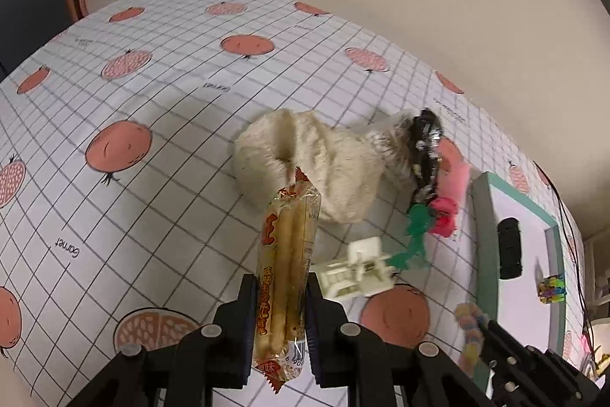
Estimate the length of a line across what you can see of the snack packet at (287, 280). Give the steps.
Real size ≈ 2.1 cm
Edge pixels: (257, 277), (306, 282)
Size in pixels = √((306 - 257)² + (282 - 277)²) = 49 px
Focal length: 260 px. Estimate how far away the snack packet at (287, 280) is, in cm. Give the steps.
Distance from the camera = focal length × real size / size in pixels = 260 × 2.1 / 49 = 11.1 cm
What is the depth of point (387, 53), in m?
0.35
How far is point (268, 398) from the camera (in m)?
0.15
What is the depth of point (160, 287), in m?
0.17
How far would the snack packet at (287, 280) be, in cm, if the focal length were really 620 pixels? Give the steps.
Distance from the camera = focal length × real size / size in pixels = 620 × 2.1 / 49 = 26.6 cm
